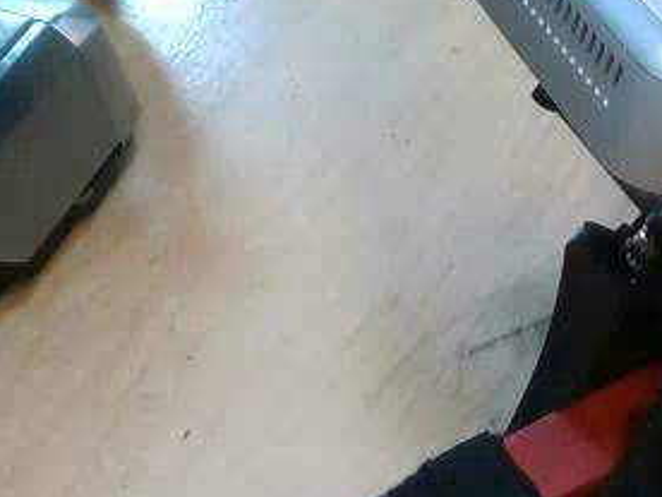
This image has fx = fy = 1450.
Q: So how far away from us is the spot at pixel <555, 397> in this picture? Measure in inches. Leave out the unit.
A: 12.7
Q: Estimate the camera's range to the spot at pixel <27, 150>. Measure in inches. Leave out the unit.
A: 16.0
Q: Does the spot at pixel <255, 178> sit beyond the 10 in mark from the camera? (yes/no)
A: yes
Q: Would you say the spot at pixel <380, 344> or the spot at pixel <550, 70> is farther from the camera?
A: spot at pixel <380, 344>
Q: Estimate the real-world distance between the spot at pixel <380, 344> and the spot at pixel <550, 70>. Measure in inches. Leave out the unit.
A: 6.2
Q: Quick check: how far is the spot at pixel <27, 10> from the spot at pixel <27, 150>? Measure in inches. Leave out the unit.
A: 1.8
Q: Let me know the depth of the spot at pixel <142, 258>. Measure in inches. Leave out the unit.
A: 17.2
